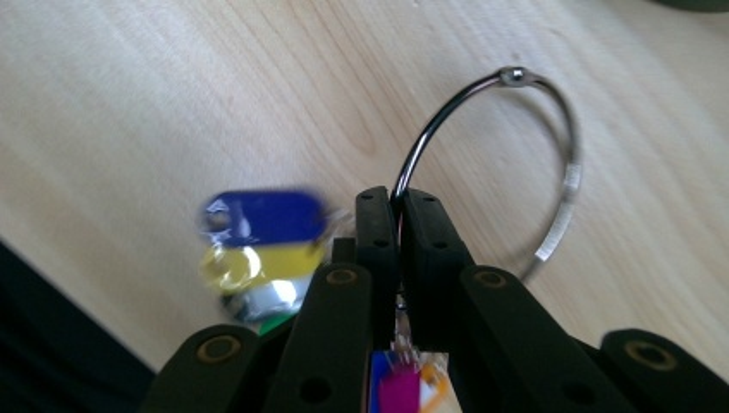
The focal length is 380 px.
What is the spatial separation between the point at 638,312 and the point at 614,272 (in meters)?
0.025

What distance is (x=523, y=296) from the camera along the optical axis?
6.6cm

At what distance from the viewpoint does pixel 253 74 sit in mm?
131

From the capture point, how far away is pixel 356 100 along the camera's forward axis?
0.135 meters

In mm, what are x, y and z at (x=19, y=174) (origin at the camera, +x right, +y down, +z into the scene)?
(-128, -12, 138)

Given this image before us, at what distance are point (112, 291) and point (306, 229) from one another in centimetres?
8.7

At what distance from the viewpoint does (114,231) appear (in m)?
0.145

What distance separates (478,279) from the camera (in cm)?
7.2

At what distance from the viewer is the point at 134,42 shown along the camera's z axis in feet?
0.415

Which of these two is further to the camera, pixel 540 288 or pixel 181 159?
pixel 540 288

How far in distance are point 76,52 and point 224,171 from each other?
62mm

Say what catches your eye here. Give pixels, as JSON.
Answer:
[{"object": "key ring", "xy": [551, 155]}]

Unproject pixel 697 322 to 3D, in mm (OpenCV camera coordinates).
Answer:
(152, 53, 170)

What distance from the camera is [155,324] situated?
6.22 inches

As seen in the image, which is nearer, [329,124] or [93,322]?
[329,124]

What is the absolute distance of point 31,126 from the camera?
13.3 cm

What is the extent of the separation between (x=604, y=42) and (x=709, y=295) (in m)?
0.124

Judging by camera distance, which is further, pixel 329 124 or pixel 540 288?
pixel 540 288
